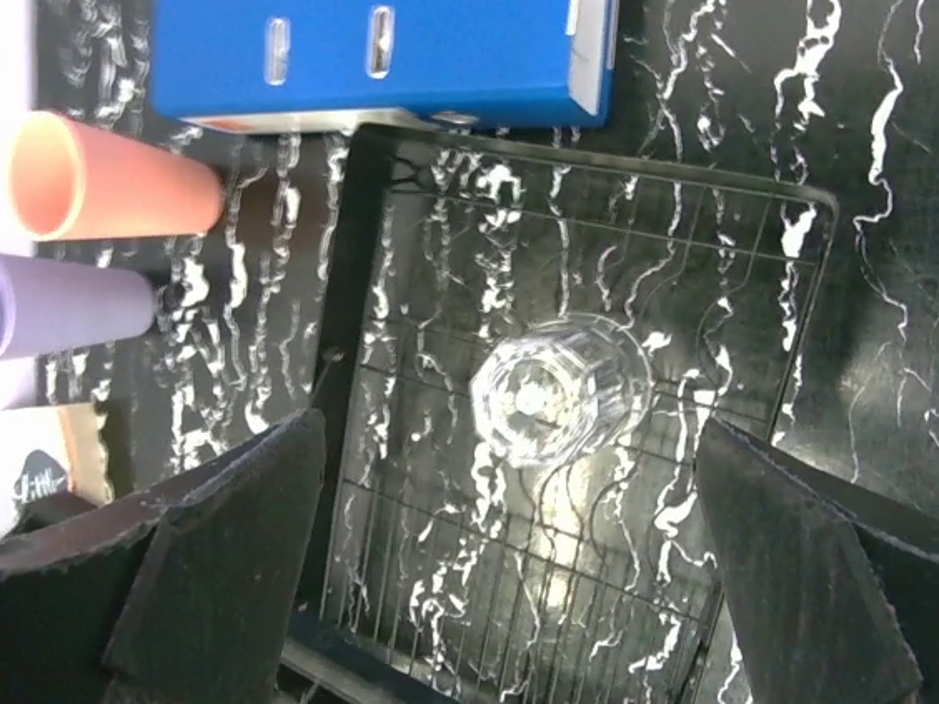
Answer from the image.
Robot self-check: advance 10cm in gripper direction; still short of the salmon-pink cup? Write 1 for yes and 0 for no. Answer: 1
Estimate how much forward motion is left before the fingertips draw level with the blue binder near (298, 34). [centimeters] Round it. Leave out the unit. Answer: 33
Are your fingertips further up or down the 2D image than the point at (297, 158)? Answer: down
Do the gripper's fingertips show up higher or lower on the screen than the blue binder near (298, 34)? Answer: lower
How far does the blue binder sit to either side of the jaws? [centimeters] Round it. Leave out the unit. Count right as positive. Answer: -13
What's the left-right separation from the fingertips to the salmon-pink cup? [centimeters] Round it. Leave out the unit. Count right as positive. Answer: -28
